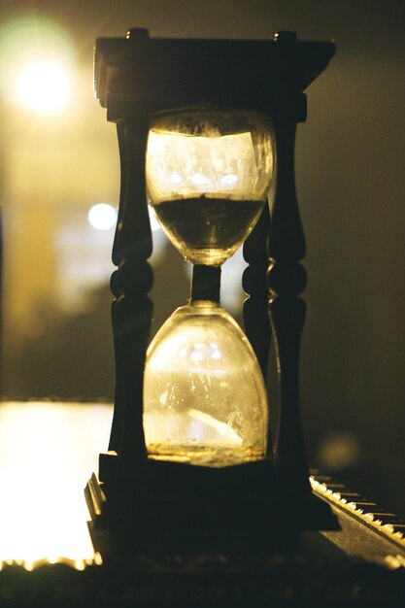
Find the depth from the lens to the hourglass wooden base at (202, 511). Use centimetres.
45.8 centimetres
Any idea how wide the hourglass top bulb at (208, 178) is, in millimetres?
43 millimetres
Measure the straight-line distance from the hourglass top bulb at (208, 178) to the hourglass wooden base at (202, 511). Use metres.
0.113 metres
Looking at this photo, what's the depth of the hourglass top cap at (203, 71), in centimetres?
46.9 centimetres
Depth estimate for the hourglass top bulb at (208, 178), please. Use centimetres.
48.5 centimetres
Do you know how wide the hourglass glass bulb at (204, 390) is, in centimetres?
4.1 centimetres
